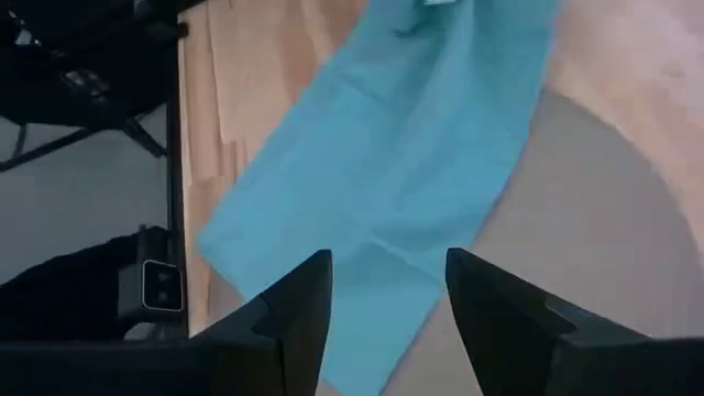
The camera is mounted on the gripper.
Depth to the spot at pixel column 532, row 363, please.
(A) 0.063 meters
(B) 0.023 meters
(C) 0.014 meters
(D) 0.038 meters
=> A
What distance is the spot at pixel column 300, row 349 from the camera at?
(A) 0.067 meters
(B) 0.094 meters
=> A
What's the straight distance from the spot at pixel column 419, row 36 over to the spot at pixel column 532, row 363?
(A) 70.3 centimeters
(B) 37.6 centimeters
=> B
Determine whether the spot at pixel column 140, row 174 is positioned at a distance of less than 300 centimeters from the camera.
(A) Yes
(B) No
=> A
